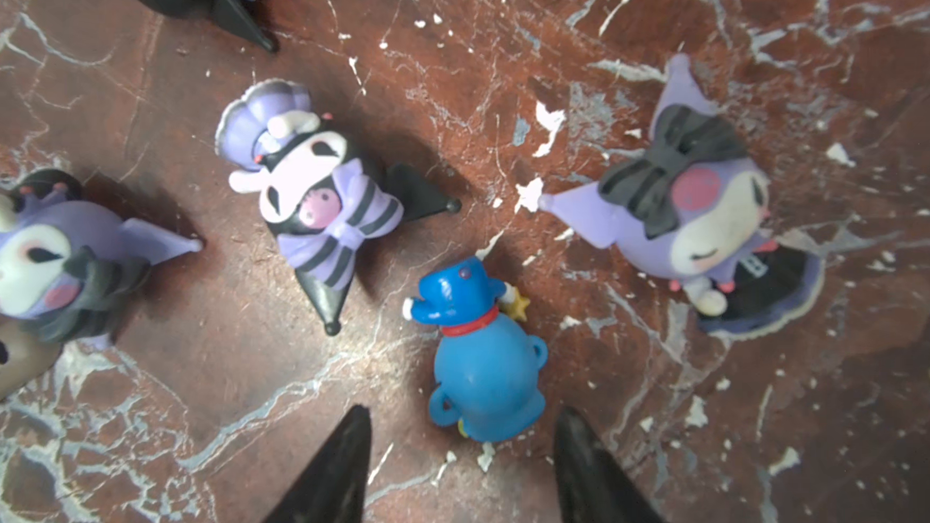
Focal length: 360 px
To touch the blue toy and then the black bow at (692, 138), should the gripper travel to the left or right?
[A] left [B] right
[B]
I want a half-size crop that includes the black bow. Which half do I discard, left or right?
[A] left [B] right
[A]
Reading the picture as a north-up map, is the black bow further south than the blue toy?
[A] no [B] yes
[A]
